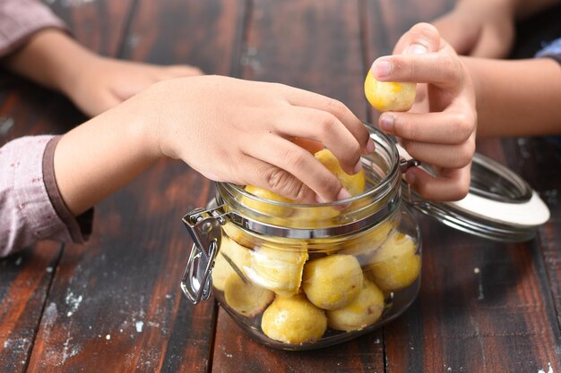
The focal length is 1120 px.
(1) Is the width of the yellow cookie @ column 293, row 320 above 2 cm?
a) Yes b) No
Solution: a
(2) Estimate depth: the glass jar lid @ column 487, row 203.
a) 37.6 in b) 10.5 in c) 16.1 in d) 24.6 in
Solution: d
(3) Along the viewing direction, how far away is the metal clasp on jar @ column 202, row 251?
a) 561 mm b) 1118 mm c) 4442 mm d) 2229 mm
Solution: a
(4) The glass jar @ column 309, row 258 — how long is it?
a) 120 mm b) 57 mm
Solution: a
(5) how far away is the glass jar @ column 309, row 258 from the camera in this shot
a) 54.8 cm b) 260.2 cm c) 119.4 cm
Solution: a
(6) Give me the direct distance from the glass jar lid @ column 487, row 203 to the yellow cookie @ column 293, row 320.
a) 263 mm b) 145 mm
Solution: b
